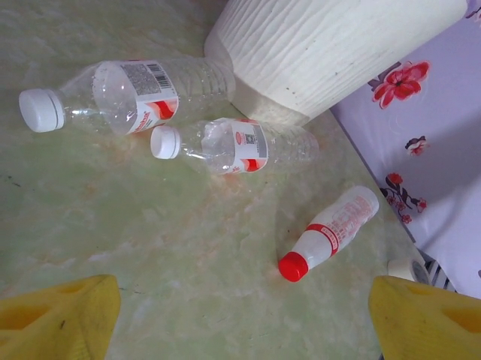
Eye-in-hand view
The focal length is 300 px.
### Along the direction of approach, how far does the ribbed cream-white round bin at (323, 45) lie ahead of the tips?
A. 29.7cm
B. 60.1cm
A.

### Say whether the arm needs to shift left or right to align with the ribbed cream-white round bin at (323, 45).
A. left
B. right
B.

### Determine how far the end effector tips are from the red-capped bottle at (331, 233).
A. 17.2cm
B. 27.9cm
B.

